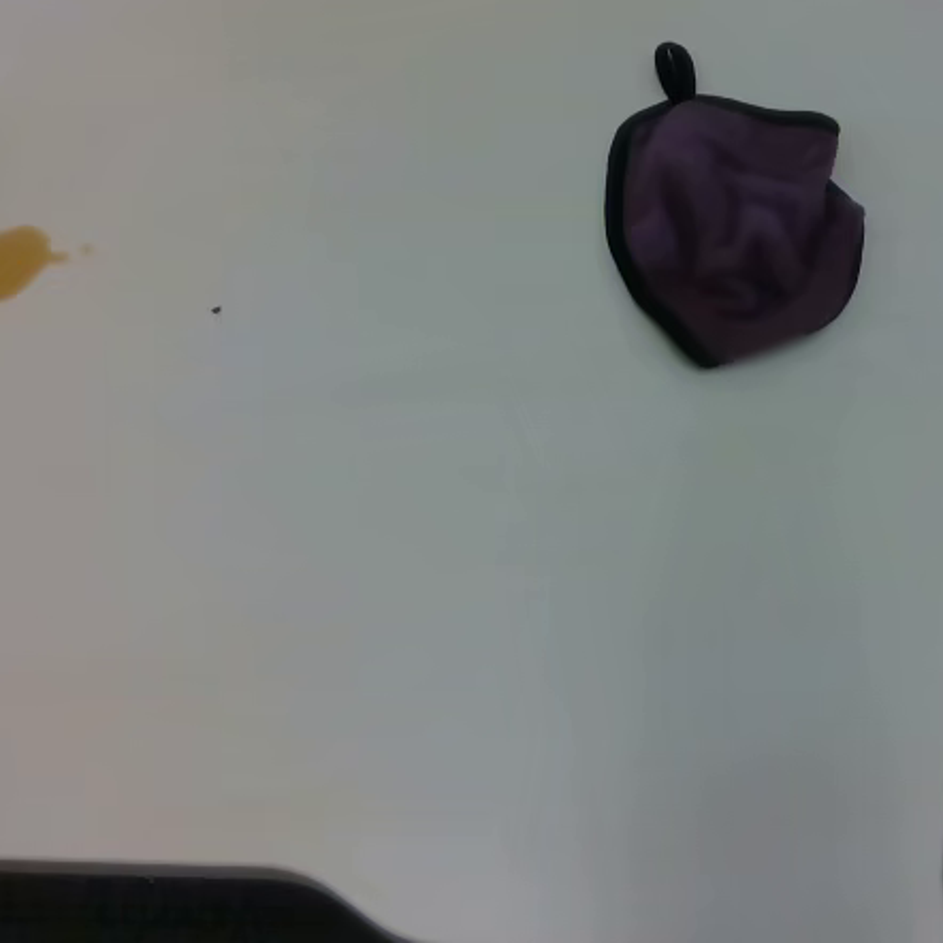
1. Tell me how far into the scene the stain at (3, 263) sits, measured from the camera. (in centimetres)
59.4 cm
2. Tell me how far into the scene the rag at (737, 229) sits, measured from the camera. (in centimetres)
59.6 cm
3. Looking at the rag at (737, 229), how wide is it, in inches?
5.3 in
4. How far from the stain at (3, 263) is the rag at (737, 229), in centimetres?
33.4 cm
